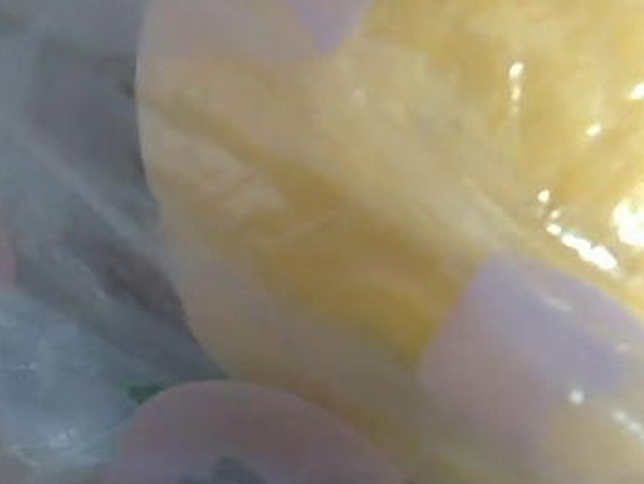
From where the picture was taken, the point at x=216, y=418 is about 9.1 cm away.
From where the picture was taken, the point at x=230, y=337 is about 9.6 cm away.
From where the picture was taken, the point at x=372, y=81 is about 10.0 cm away.
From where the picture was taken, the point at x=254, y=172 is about 9.5 cm away.
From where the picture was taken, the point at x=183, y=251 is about 9.6 cm away.
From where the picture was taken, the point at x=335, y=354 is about 9.5 cm away.
